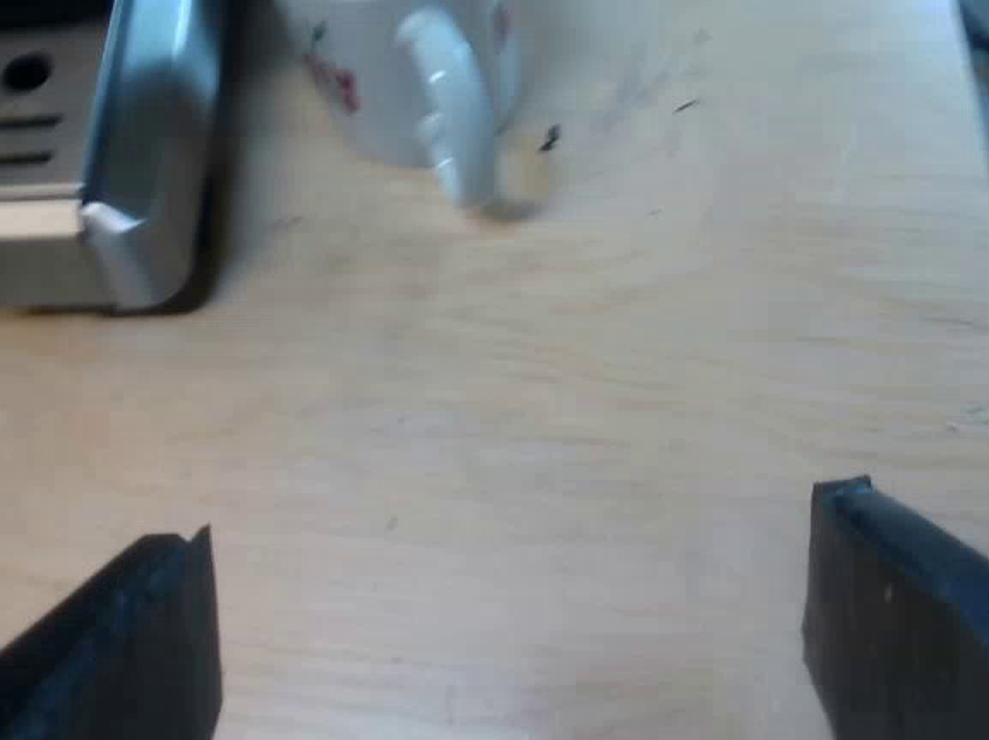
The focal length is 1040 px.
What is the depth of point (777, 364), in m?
0.362
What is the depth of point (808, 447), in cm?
34.7
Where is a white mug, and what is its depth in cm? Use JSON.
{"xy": [395, 4], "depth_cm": 33.1}
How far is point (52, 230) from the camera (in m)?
0.350
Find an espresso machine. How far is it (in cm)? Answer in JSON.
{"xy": [72, 36], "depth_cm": 38.6}
